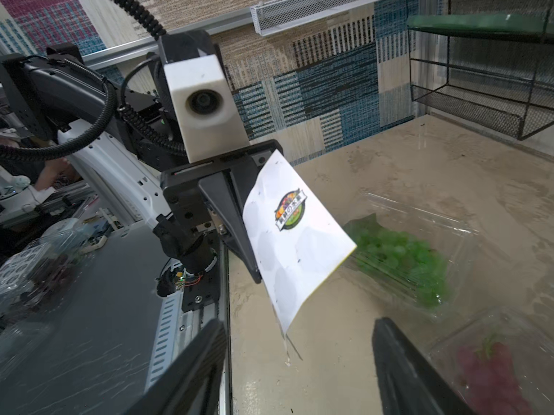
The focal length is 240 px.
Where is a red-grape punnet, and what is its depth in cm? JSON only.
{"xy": [500, 361], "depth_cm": 26.5}
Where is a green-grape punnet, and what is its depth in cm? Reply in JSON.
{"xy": [399, 252], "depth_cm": 38.0}
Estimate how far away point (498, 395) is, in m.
0.245
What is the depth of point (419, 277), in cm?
35.7
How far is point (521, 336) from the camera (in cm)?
30.2
